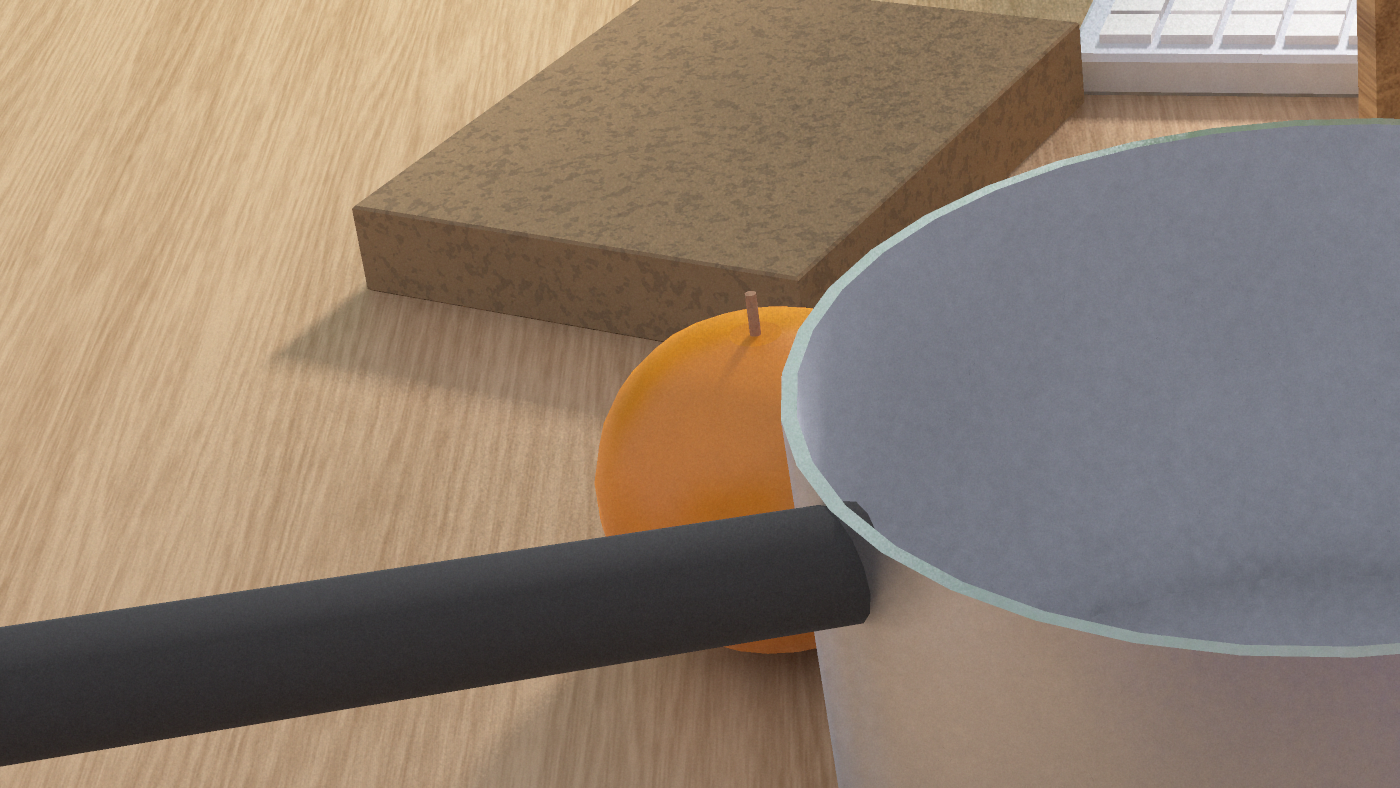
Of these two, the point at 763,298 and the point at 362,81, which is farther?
the point at 362,81

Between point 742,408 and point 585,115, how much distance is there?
0.27m

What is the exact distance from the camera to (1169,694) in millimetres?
491

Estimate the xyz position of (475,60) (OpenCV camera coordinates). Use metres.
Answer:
(-0.076, -0.113, 1.038)

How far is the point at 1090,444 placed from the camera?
675 millimetres

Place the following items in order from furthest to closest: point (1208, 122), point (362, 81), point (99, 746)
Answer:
point (362, 81) → point (1208, 122) → point (99, 746)

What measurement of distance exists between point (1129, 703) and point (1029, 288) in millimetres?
172

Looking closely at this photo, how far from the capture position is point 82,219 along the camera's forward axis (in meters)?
0.96

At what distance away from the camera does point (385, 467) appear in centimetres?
80.2

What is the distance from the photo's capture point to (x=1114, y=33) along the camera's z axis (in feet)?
3.11

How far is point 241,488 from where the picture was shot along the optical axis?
2.630 feet

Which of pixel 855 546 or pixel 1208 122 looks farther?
pixel 1208 122

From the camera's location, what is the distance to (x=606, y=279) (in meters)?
0.84

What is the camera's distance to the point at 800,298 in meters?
0.81

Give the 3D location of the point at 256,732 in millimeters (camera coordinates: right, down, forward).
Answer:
(-101, 77, 702)

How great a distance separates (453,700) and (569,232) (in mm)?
185

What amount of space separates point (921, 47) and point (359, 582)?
46.5 centimetres

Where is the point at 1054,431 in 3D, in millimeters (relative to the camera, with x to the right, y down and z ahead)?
(77, 8, 669)

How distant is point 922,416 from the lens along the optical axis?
2.106 ft

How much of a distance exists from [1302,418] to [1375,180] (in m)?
0.06

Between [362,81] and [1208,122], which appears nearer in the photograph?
[1208,122]

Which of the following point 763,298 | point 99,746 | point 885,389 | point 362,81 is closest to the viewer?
point 99,746

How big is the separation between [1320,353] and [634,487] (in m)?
0.15
